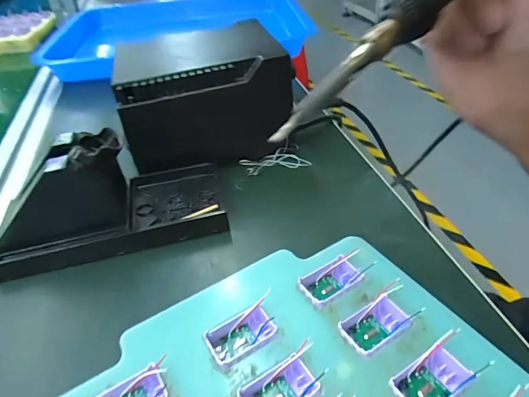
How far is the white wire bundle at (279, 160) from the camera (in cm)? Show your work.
Endpoints: (247, 173), (310, 162)
Real size ≈ 5.7 cm
Size in the image = √((310 − 247)² + (173 − 162)²) = 64 px
Focal length ≈ 380 px
Depth = focal length × real size / size in the image = 380 × 5.7 / 64 = 33.8 cm
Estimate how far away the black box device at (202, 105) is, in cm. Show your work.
Endpoints: (118, 111), (294, 78)
Real size ≈ 16.2 cm
Size in the image = √((294 − 118)² + (111 − 78)²) = 179 px
Depth = focal length × real size / size in the image = 380 × 16.2 / 179 = 34.4 cm
